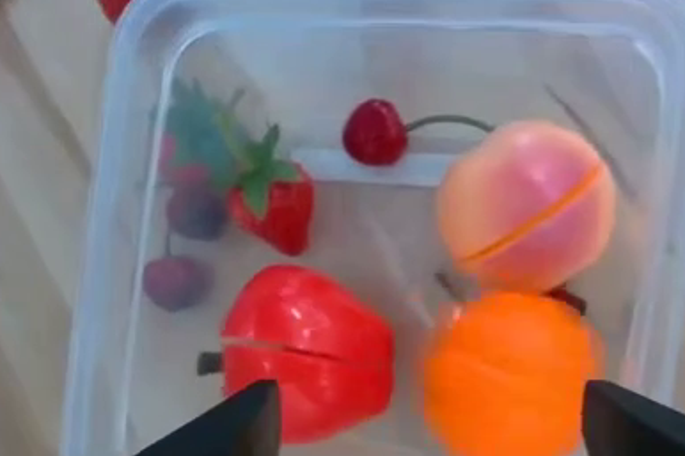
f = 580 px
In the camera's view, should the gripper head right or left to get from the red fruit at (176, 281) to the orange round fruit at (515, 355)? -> right
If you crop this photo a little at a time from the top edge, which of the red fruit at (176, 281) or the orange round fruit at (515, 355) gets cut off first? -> the red fruit
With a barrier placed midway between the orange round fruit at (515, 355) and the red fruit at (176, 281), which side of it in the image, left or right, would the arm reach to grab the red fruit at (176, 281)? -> left
